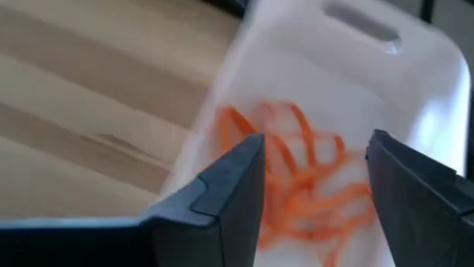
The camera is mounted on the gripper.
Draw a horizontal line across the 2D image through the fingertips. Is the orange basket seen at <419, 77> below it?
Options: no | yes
no
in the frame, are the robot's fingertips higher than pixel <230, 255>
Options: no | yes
yes
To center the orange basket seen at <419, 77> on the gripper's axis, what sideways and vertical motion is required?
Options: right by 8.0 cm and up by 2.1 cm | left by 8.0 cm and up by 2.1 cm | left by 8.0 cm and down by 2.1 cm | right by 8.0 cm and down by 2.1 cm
right by 8.0 cm and down by 2.1 cm
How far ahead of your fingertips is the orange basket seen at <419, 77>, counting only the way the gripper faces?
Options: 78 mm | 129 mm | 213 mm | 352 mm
129 mm
